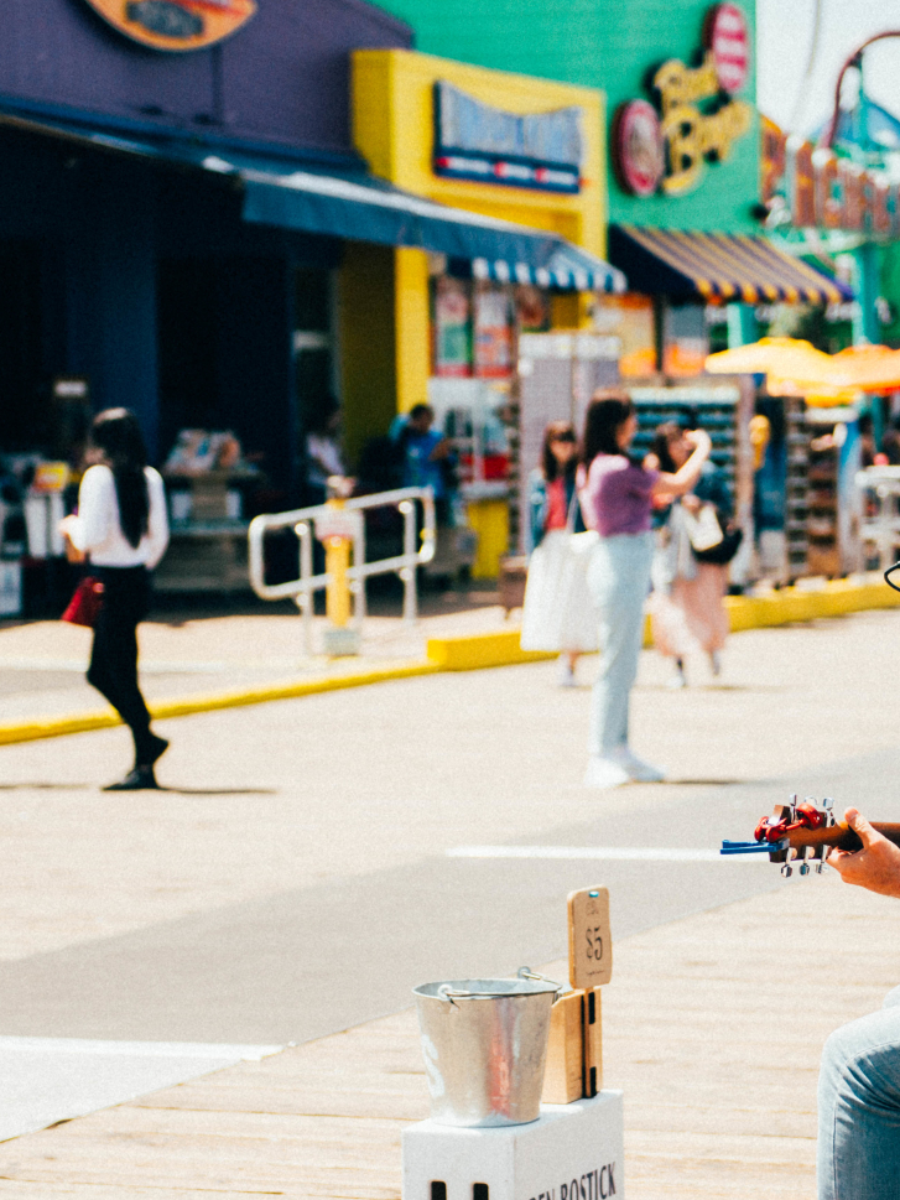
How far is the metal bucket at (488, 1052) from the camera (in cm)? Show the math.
Edges: (488, 978), (488, 1127)
True size: about 27.9 cm
Size in the image = 1127 - 978 = 149 px
Focal length: about 2710 px
Depth = focal length * true size / size in the image = 2710 * 27.9 / 149 = 507.4 cm
